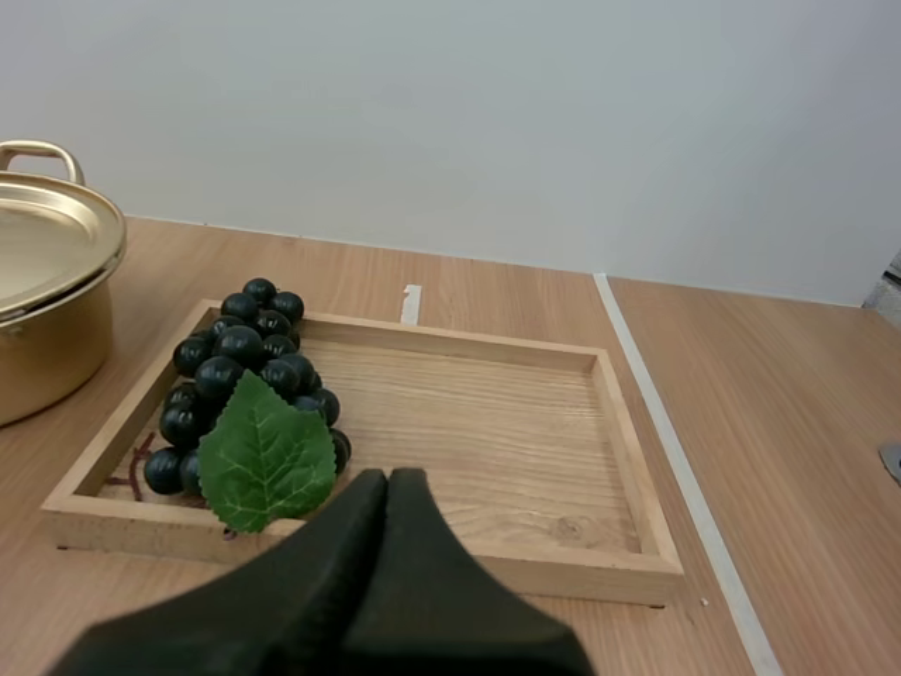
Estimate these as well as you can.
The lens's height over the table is 0.22 m.
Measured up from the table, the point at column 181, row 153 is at 0.06 m.
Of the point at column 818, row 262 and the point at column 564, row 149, the point at column 564, row 149 is higher.
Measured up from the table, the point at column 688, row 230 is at 0.05 m.
